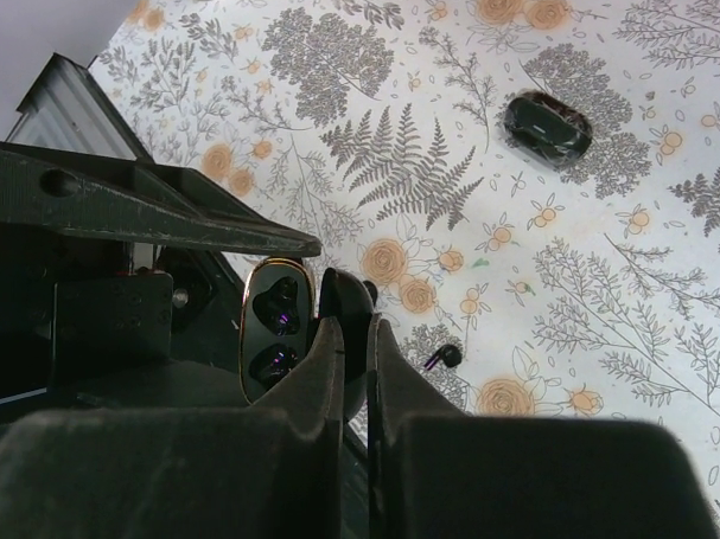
Input: How much distance separates the camera from the point at (571, 470)?
Output: about 1.3 inches
Input: How far back from the lens is the point at (428, 468)?
Output: about 1.3 inches
Input: Along the viewing direction, how far away is the point at (617, 337)?
Output: about 12.6 inches
Input: Need depth of the point at (402, 117) from the camera.
Output: about 16.0 inches
Input: What is the distance between the point at (617, 337) and the point at (402, 117), measured point to point?
Output: about 9.6 inches
Input: Is the point at (30, 53) less than 16 inches out from the lens?
Output: no
Input: Give me the direct distance from the point at (460, 21) to the point at (571, 470).
Output: about 17.1 inches
Input: Is the point at (460, 21) out past 8 inches from the camera?
Output: yes
